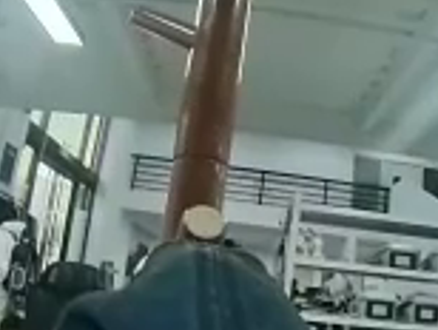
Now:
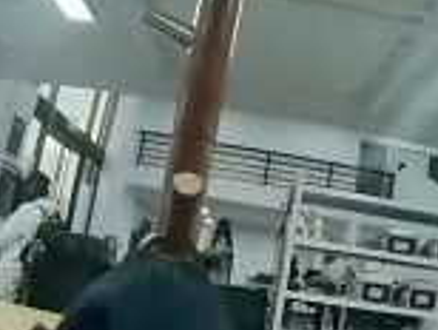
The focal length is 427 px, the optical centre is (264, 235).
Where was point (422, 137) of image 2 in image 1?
[417, 150]
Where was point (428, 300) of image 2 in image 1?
[432, 314]
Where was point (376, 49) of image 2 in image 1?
[369, 63]
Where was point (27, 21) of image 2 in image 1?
[14, 46]
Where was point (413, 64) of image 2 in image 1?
[407, 76]
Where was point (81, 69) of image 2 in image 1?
[71, 94]
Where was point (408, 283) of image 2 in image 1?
[411, 297]
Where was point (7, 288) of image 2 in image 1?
out of view
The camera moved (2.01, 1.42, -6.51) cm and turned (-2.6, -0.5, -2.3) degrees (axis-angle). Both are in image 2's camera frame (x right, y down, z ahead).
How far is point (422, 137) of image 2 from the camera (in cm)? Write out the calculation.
In image 1: (417, 150)
Lens distortion: too large to triangulate
Depth ≈ 399.9 cm
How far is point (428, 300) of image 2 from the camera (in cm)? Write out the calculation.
In image 1: (432, 314)
Lens distortion: too large to triangulate
Depth ≈ 352.5 cm
